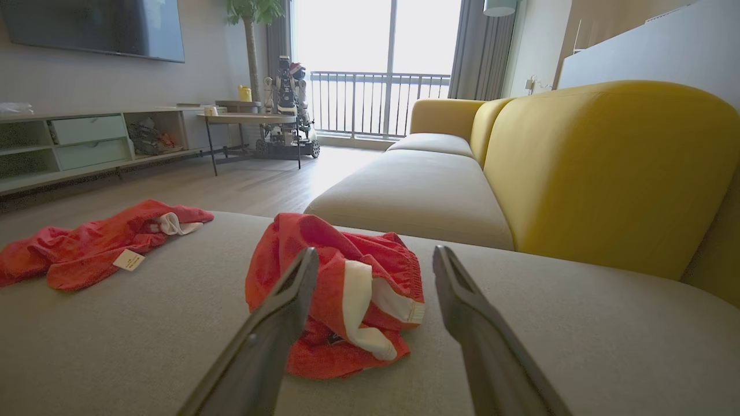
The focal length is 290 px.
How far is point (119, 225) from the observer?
1.427 feet

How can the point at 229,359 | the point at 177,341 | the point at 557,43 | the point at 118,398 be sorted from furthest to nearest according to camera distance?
1. the point at 557,43
2. the point at 177,341
3. the point at 118,398
4. the point at 229,359

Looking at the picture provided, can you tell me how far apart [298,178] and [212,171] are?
782 mm

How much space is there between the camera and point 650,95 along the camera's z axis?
493mm

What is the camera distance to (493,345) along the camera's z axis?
0.222 feet

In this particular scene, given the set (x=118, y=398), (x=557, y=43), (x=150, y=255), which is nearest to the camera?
(x=118, y=398)

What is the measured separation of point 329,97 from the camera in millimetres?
4150

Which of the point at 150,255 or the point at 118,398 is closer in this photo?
the point at 118,398

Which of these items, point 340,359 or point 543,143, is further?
point 543,143

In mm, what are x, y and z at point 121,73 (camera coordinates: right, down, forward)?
(-1981, -1260, 2177)

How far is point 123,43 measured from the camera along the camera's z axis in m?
2.069

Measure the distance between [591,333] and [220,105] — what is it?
347.4cm

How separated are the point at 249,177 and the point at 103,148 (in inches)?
37.41

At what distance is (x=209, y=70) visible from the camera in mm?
2967

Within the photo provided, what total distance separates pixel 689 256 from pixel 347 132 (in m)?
4.154

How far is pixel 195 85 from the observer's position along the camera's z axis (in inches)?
111.58

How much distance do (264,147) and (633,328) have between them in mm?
3350

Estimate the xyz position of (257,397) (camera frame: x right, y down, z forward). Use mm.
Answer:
(-25, 38, 64)

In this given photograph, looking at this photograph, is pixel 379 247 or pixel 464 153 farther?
pixel 464 153

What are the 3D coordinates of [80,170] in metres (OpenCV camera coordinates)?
(-1.829, -0.384, 1.724)

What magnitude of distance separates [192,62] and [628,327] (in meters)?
3.668

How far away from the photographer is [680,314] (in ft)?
1.179

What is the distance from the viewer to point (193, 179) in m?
2.232
